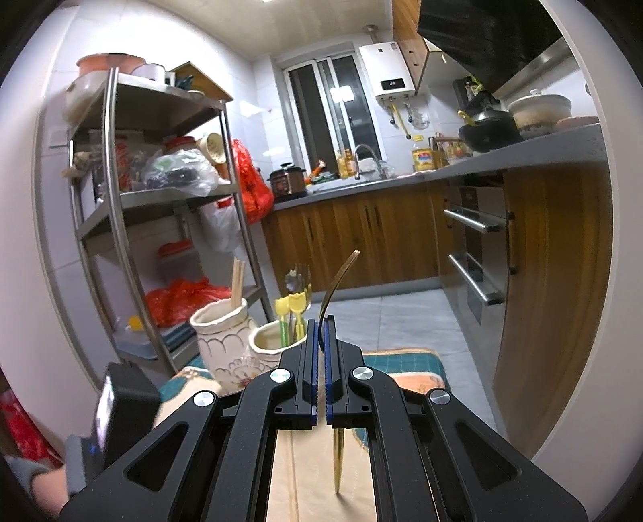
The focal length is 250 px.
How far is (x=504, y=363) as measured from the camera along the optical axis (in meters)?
0.516

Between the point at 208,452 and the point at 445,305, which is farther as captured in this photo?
the point at 445,305

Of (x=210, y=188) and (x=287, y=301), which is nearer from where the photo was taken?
(x=287, y=301)

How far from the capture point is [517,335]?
17.40 inches

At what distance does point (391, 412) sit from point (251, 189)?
1.600 meters

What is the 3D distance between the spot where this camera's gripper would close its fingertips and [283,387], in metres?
0.057

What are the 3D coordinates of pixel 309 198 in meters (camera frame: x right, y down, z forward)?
(-0.087, -0.456, 1.634)

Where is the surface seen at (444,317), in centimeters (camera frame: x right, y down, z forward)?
(69.1, 29.5, 125.4)

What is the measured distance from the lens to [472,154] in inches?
54.52

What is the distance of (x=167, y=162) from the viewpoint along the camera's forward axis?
56.5cm

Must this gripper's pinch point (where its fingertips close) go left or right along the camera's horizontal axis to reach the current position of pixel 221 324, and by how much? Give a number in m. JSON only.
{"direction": "left", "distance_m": 0.119}

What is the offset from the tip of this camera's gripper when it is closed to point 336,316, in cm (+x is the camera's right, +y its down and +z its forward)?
(9.7, 29.8, 147.8)

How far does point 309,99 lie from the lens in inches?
80.33

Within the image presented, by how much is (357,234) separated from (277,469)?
153.6 cm

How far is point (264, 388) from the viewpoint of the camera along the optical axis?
7.2cm

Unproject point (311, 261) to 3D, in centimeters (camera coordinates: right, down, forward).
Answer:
(-7.8, -2.8, 177.9)

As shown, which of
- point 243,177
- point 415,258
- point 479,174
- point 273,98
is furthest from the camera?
point 273,98

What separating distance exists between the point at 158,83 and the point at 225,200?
64.3 centimetres

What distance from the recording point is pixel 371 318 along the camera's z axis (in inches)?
58.21

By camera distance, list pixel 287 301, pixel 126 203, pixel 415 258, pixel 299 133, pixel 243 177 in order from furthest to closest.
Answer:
1. pixel 299 133
2. pixel 415 258
3. pixel 243 177
4. pixel 126 203
5. pixel 287 301

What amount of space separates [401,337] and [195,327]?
3.730ft

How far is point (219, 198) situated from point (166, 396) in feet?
2.643

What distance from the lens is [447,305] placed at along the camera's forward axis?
136.0 cm

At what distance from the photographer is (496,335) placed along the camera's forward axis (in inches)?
23.15

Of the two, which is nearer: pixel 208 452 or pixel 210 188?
pixel 208 452

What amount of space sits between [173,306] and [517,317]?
0.936 meters

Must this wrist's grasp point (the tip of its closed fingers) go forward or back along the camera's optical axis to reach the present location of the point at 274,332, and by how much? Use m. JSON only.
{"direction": "forward", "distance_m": 0.187}
